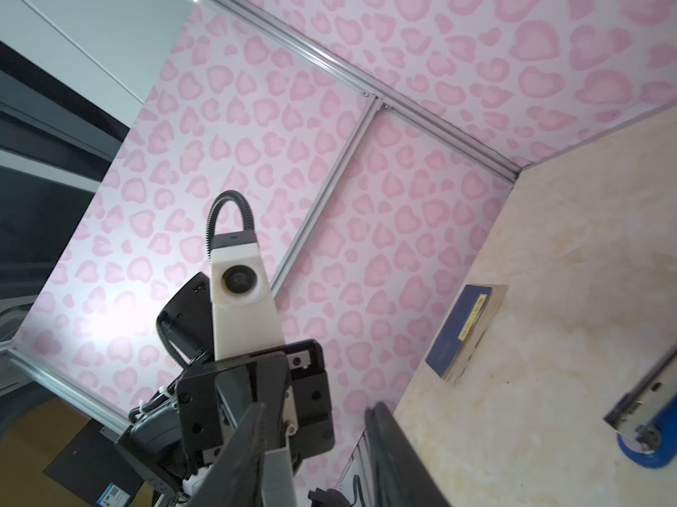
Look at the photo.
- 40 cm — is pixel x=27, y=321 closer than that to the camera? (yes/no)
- no
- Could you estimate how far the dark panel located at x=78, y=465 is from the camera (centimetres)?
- approximately 73.8 cm
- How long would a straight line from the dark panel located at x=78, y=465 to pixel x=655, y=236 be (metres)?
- approximately 1.255 m
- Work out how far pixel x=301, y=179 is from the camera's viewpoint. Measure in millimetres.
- approximately 785 mm
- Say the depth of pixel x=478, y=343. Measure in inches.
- approximately 21.8 in
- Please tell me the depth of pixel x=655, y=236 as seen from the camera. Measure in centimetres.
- approximately 36.6 cm
